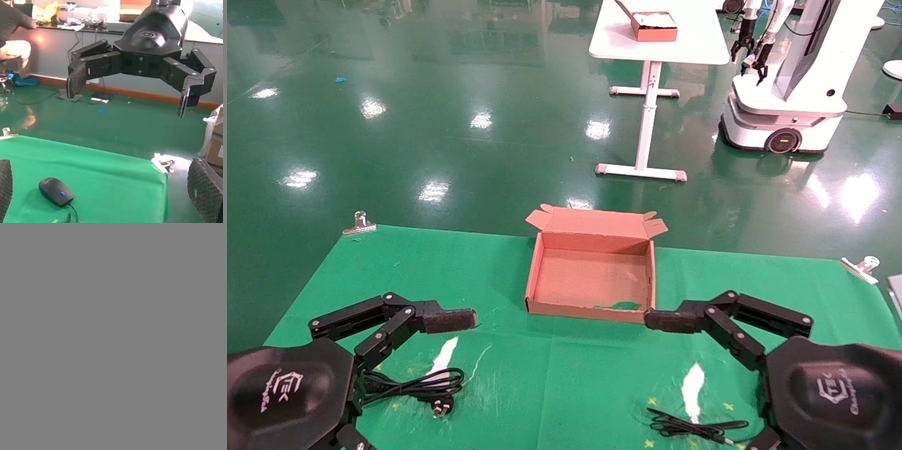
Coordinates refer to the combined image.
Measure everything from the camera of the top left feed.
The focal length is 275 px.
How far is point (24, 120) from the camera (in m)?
2.661
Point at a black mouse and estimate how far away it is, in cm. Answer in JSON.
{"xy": [57, 191], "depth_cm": 71.9}
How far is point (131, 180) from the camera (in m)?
0.814
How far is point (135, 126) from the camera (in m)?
2.611
